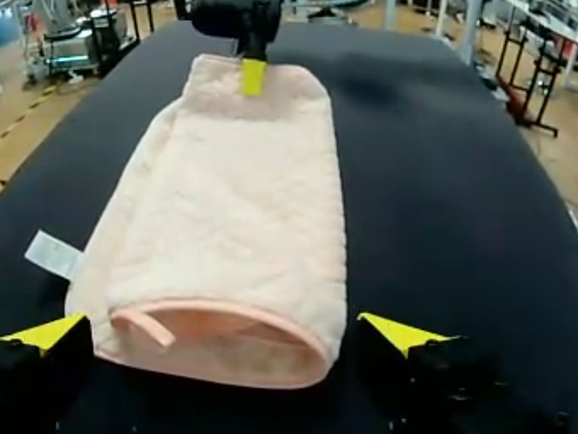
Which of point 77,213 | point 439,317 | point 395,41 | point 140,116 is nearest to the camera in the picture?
point 439,317

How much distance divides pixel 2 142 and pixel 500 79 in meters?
3.388

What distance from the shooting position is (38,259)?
229 millimetres

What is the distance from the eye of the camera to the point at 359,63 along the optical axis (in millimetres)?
568

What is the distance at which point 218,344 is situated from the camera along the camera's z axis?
21.7cm

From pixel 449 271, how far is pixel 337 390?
0.468ft

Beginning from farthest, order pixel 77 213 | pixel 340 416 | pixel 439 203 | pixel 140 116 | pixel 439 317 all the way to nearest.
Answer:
pixel 140 116 > pixel 439 203 > pixel 77 213 > pixel 439 317 > pixel 340 416

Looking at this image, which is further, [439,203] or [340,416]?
[439,203]

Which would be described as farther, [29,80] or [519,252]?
[29,80]

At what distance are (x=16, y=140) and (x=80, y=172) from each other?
5.795 ft

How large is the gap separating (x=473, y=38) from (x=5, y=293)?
8.616ft

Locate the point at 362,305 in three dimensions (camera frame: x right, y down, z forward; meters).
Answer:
(0.057, 0.067, 0.265)

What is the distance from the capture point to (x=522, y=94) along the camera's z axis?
7.176 ft

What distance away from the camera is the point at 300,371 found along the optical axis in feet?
0.707

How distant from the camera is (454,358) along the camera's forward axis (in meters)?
0.080

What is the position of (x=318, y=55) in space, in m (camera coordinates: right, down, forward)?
(0.060, -0.277, 0.583)

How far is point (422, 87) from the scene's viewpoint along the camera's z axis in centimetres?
52.3

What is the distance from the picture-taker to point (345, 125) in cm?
42.9

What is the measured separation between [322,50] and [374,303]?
1.616ft

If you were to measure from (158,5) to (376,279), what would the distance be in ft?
12.327

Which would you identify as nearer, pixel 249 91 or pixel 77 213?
pixel 77 213

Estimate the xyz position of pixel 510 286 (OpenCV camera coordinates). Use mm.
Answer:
(205, 67, 281)

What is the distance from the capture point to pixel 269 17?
37.0 cm
